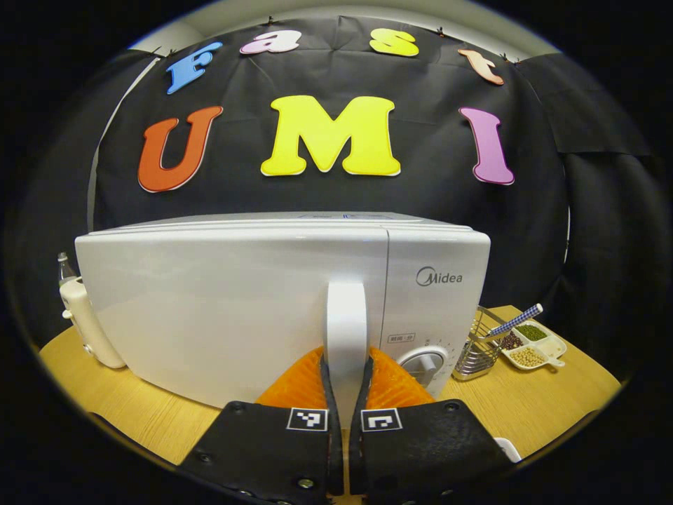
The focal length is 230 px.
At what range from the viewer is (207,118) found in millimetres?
438

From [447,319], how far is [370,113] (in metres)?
0.563

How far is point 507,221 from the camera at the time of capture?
476 mm

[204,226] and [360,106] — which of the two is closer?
[204,226]

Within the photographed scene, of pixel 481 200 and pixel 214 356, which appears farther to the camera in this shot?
pixel 481 200

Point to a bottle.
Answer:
(66, 271)

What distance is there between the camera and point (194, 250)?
11.9 cm

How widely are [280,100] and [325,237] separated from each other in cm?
57.3

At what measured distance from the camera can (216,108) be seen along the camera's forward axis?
0.435 m

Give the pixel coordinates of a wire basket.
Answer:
[474,351]

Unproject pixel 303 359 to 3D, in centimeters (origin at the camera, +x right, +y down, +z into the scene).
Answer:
(-2.0, 7.1, 11.7)

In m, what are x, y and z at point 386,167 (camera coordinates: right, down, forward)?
(0.115, -0.225, 0.483)

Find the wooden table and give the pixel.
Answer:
(134, 414)

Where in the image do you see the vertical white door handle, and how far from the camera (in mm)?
(346, 315), 110 mm

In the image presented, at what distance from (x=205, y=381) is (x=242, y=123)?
60.7 centimetres

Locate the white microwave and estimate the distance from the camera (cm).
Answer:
(240,295), 12.5 cm

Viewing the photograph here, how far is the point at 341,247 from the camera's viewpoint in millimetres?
121

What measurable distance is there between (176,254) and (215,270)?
0.032 m

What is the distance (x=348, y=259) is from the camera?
122mm

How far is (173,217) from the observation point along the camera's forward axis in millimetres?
466

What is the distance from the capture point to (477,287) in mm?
128
